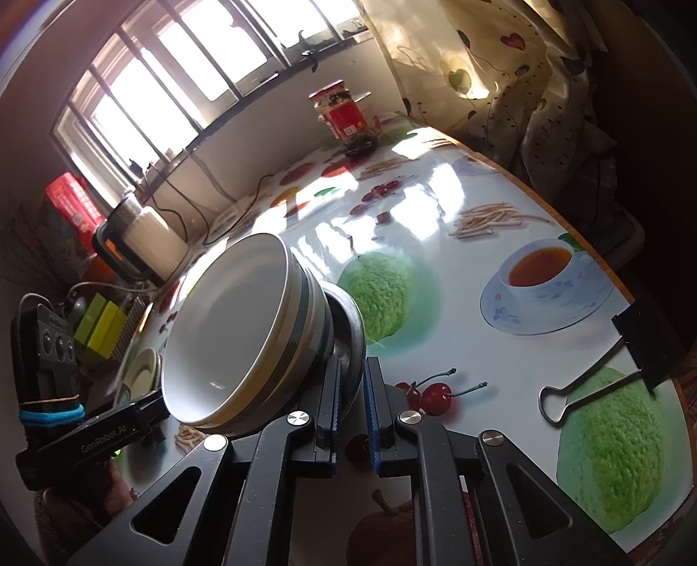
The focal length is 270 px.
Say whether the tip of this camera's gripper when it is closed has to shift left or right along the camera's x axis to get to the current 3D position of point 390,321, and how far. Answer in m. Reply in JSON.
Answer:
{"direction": "right", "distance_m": 0.028}

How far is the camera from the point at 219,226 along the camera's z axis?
587 millimetres

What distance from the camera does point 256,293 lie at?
0.511ft

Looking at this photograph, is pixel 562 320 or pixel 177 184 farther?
pixel 177 184

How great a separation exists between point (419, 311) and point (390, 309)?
22 millimetres

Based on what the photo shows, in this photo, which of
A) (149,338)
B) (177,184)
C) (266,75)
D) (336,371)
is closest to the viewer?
(336,371)

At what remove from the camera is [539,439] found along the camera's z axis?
3.56 inches

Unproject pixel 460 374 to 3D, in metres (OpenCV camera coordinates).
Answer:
(0.062, 0.043, 0.135)

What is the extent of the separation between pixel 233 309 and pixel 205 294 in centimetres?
2.4

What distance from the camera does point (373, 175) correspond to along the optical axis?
1.103 ft

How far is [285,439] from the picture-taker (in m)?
0.067

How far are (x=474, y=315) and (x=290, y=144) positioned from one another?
2.051 ft

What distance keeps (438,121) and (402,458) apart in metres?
0.571

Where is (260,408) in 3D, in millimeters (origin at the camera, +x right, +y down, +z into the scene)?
(-35, 45, 97)

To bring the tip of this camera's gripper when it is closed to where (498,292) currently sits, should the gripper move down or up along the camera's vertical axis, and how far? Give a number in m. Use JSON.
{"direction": "up", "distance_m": 0.039}

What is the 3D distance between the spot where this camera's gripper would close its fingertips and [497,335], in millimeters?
86

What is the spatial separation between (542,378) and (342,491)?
12.5cm

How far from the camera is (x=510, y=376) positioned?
11.8 cm

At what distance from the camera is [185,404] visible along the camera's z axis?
122 millimetres

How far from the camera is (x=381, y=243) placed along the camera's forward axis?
235mm

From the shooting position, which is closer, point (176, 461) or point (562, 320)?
point (562, 320)

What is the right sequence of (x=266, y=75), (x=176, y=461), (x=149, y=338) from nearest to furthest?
(x=176, y=461)
(x=149, y=338)
(x=266, y=75)

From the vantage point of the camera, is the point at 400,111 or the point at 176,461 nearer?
the point at 176,461

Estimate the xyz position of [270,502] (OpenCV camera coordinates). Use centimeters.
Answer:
(-1.7, 4.5, 4.4)

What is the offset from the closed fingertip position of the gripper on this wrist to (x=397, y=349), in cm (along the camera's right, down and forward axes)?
(3.0, -0.3, 3.6)

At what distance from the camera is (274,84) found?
1.543 ft

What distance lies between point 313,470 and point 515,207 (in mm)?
224
